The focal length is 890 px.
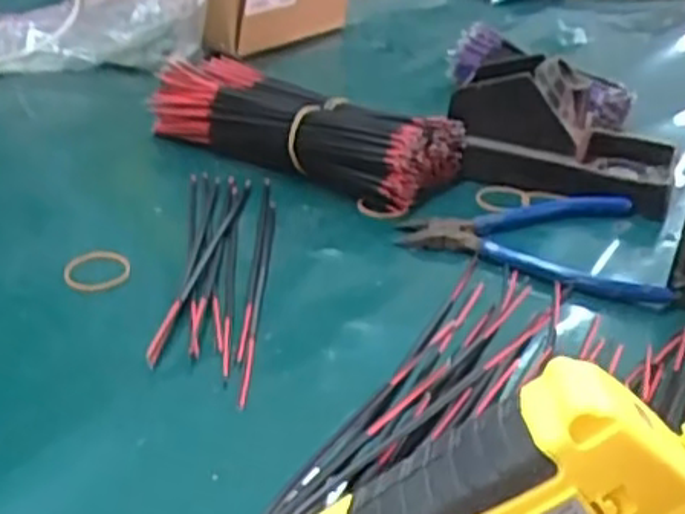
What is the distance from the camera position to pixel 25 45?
71.1 centimetres

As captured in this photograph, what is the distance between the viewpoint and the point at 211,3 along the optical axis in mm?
739

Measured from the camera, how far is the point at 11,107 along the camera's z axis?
69.5 centimetres

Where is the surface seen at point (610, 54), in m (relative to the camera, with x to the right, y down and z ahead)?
(0.335, -0.253, 1.100)

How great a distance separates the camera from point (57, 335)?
16.79 inches

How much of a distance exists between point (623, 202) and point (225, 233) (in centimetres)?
25.1

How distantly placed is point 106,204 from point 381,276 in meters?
0.185

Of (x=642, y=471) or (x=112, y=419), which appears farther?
(x=112, y=419)

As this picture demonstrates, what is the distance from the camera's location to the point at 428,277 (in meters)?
0.491

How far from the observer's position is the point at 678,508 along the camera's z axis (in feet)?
0.522

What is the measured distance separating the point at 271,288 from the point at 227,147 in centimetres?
17.3

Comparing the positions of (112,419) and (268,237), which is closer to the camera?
(112,419)

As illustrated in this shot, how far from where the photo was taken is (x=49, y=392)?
0.391 metres

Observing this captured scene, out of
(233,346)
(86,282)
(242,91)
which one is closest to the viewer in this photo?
(233,346)

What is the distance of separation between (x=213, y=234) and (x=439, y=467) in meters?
0.360

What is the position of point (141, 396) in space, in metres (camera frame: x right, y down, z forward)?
(-0.088, 0.061, 0.389)

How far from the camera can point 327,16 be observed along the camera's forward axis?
0.858 m

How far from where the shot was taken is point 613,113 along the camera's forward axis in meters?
0.683

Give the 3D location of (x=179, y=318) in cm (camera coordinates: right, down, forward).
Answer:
(-8.0, 3.0, 43.7)

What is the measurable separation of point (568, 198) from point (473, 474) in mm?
424

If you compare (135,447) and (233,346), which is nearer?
(135,447)

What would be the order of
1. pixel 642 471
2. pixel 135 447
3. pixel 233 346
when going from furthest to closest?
pixel 233 346
pixel 135 447
pixel 642 471

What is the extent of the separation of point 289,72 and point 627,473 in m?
0.644
